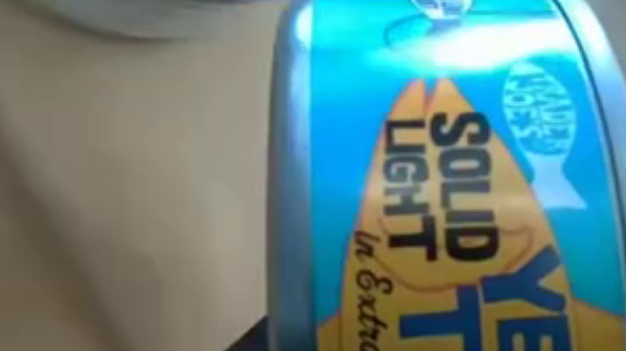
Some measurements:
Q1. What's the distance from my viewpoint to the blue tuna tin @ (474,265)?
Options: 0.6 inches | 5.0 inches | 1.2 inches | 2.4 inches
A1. 2.4 inches

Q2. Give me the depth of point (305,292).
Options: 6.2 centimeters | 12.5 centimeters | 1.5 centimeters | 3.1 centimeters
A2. 6.2 centimeters

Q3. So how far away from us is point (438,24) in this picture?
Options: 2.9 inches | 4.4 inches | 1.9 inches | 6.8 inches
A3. 2.9 inches

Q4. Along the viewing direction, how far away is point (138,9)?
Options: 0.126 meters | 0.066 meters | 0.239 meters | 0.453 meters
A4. 0.126 meters

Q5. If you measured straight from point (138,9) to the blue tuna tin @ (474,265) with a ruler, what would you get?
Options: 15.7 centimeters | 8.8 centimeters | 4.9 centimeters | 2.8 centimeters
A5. 8.8 centimeters

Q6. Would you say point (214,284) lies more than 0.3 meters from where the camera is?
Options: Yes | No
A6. No

